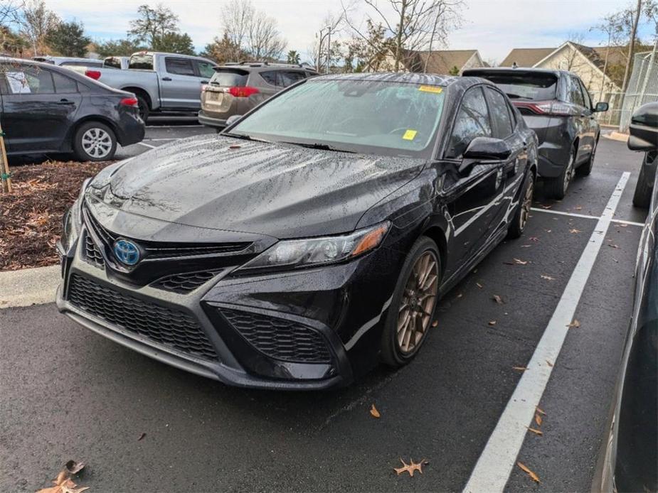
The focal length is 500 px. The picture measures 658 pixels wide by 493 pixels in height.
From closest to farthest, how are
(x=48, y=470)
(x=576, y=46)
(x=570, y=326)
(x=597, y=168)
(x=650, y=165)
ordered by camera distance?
1. (x=48, y=470)
2. (x=570, y=326)
3. (x=650, y=165)
4. (x=597, y=168)
5. (x=576, y=46)

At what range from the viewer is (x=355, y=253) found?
2299 mm

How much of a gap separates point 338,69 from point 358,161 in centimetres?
2141

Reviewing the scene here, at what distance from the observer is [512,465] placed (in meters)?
2.32

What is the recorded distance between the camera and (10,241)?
4.27 metres

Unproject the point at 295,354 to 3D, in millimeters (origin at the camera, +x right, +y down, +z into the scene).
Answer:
(-150, 484, 2270)

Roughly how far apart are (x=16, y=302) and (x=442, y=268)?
9.61 feet

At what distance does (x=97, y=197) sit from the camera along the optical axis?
2.72 m

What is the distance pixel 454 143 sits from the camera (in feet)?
11.2

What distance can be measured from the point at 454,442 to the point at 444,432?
0.08 m

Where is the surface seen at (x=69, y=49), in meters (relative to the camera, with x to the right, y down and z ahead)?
(-22.21, -16.88, 43.19)

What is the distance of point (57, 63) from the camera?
48.3 feet

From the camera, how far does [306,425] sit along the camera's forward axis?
250 cm

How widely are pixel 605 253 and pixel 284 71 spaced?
8.97 m

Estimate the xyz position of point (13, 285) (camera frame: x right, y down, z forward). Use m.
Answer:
(-2.31, 0.28, 3.69)

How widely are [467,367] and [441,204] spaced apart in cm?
101

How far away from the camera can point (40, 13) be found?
1259cm

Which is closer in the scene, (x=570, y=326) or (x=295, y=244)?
(x=295, y=244)

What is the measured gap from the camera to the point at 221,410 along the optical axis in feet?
8.38

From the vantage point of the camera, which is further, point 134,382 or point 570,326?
point 570,326

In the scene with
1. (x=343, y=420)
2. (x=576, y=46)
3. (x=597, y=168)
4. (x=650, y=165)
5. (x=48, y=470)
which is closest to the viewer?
(x=48, y=470)

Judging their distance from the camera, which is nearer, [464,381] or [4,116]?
[464,381]

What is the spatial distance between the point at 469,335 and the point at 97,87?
7003 millimetres
